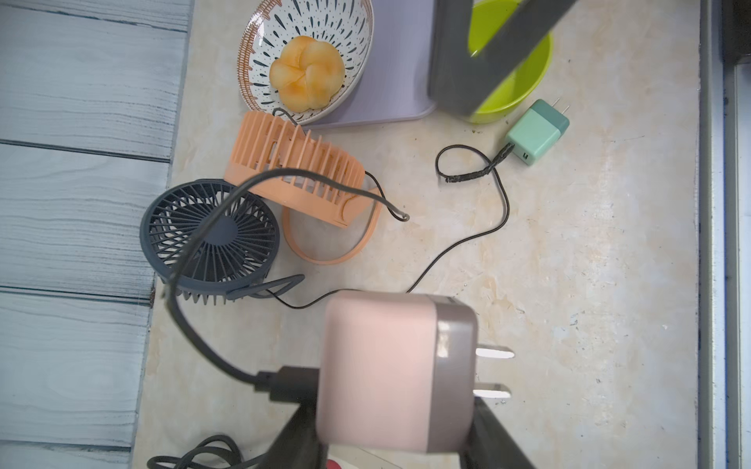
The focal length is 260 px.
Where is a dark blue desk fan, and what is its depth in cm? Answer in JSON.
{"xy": [212, 235], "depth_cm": 27.7}
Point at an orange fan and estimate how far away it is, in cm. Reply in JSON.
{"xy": [274, 189], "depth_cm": 21.1}
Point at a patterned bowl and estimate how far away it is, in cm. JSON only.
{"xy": [356, 24], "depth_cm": 33.6}
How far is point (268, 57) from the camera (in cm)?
37.6
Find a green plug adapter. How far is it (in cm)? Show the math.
Pixel: (536, 131)
Endpoints: (520, 118), (552, 145)
Span in the image = sqrt((552 - 520)**2 + (145 - 118)**2) = 42 px
True span ~ 4.0 cm
Depth = focal length * true span / span in the image = 260 * 4.0 / 42 = 24.8 cm
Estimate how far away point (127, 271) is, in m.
0.407
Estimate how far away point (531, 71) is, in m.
0.265
